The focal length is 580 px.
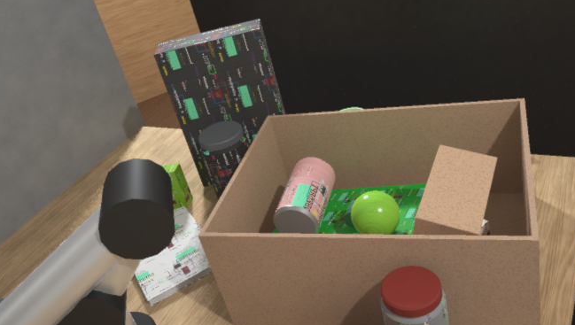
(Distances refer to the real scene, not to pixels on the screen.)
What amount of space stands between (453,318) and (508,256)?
0.122 meters

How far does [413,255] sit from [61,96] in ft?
2.943

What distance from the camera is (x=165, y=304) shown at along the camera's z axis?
90.5 centimetres

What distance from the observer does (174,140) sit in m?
1.359

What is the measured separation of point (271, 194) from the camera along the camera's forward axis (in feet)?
3.164

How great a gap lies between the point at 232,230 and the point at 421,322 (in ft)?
1.009

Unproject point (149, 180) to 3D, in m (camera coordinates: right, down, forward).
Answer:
(-0.166, 0.021, 0.696)

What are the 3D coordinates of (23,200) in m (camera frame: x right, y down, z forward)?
(-0.544, 0.078, 1.194)

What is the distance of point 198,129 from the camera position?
1089 mm

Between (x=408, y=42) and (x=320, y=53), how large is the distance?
243 mm

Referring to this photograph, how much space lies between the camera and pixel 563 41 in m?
1.208

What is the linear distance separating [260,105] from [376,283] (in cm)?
46.7

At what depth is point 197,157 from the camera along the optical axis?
1.121 m

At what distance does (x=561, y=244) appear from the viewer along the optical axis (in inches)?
32.23

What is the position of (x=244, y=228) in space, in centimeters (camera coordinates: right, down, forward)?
(-6.4, 9.7, 86.0)

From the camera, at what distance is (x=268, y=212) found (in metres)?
0.948

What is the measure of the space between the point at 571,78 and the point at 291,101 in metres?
0.720

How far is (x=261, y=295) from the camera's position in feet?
2.555
